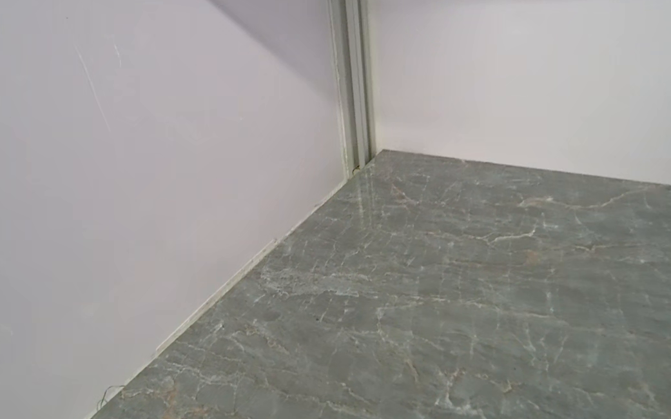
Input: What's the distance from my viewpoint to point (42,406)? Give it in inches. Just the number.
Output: 11.9
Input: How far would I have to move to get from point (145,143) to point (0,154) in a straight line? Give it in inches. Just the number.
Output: 4.1
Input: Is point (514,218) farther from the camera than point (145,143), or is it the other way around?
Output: point (514,218)
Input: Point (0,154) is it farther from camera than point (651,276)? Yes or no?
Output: no
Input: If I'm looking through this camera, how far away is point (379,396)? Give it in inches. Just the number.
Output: 11.1
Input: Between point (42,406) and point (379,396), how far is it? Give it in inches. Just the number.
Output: 9.7
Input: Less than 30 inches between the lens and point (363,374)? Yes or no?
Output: yes
